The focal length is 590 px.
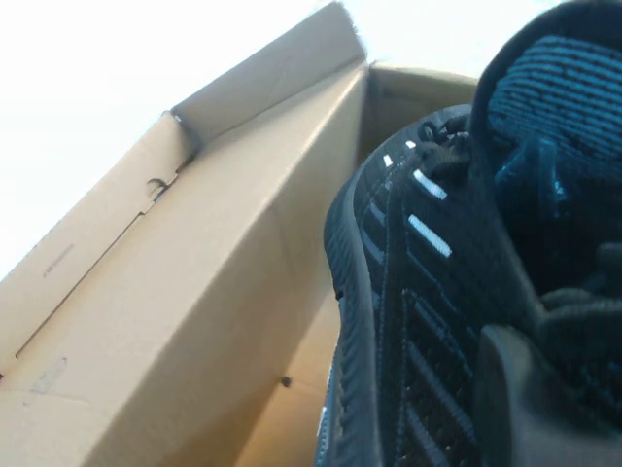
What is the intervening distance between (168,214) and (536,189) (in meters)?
0.288

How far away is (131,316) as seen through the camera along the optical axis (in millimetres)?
292

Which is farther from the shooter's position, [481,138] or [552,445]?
[481,138]

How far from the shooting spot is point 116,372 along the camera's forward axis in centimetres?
25.2

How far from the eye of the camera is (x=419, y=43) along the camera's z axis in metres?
0.610

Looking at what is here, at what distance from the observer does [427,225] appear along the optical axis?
15.4 cm

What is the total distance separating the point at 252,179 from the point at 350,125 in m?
0.075

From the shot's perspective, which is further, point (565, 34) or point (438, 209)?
point (438, 209)

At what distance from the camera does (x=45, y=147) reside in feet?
1.300

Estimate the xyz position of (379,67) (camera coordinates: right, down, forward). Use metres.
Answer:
(0.044, -0.109, 0.359)

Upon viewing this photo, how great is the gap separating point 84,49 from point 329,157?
190 millimetres

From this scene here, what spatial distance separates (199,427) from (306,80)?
0.230 metres

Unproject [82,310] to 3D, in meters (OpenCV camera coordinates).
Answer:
(-0.136, 0.039, 0.358)

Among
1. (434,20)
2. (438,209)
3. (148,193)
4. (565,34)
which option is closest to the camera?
(565,34)

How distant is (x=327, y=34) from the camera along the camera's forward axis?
14.36 inches

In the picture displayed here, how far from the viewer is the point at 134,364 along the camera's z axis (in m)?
0.246

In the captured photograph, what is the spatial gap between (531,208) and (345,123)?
0.213m

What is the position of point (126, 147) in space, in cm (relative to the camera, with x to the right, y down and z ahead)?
(-14.0, -7.7, 45.8)

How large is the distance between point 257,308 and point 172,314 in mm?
59

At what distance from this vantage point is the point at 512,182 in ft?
0.514

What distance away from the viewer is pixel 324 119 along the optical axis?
13.19 inches

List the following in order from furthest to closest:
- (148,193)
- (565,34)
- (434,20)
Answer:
(434,20) > (148,193) > (565,34)
